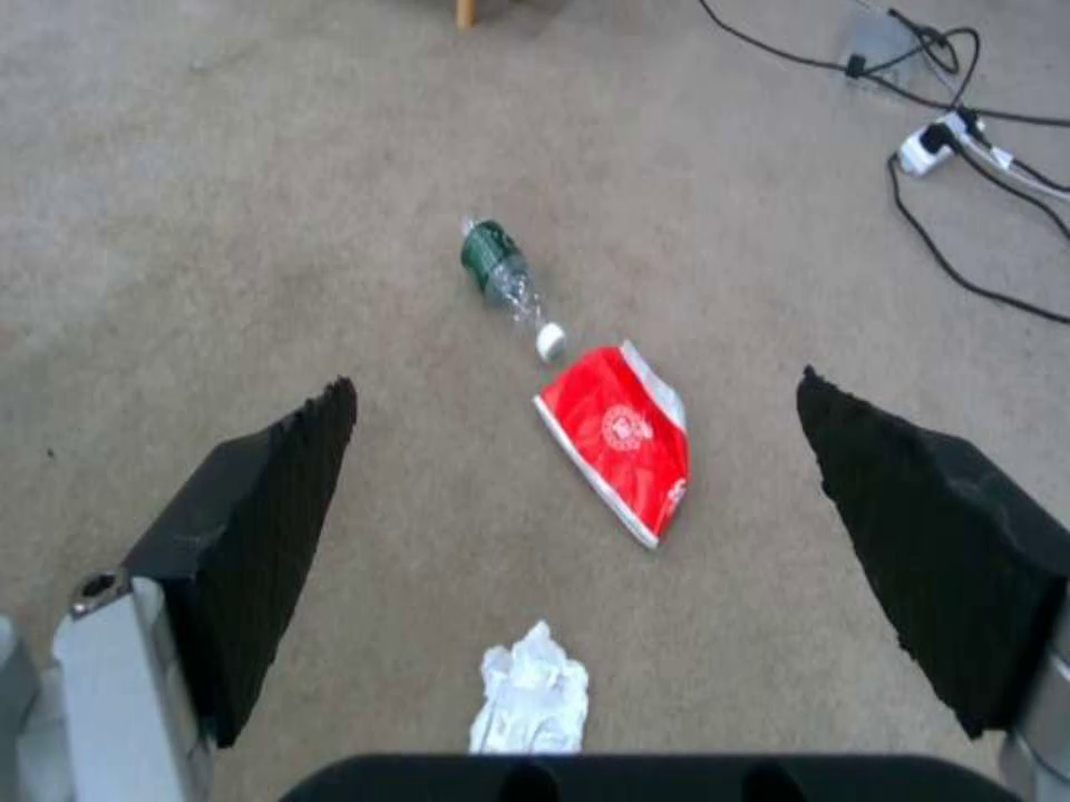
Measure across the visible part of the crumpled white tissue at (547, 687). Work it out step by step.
Actual size ≈ 7.9 cm
Opposite edges: (484, 687), (587, 687)
Size in pixels = 587 - 484 = 103 px
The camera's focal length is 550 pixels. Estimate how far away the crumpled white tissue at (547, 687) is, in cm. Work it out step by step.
Depth = focal length × actual size / size in pixels = 550 × 7.9 / 103 = 42.2 cm
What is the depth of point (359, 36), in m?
1.046
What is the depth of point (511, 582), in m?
0.473
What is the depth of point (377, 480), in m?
0.516
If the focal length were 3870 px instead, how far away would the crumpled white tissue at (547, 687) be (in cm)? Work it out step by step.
Depth = focal length × actual size / size in pixels = 3870 × 7.9 / 103 = 296.8 cm
